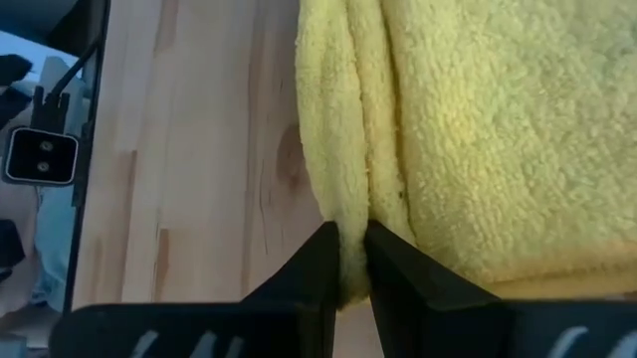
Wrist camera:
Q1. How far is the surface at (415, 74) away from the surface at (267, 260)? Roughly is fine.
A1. 9cm

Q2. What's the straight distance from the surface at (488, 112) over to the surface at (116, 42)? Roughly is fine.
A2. 30cm

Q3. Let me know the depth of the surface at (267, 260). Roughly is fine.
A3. 14cm

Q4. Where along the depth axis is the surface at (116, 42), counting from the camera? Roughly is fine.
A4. 27cm

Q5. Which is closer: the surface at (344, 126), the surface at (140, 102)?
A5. the surface at (344, 126)

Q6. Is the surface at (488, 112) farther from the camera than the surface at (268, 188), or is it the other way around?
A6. the surface at (268, 188)

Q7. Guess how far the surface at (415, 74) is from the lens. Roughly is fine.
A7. 10cm

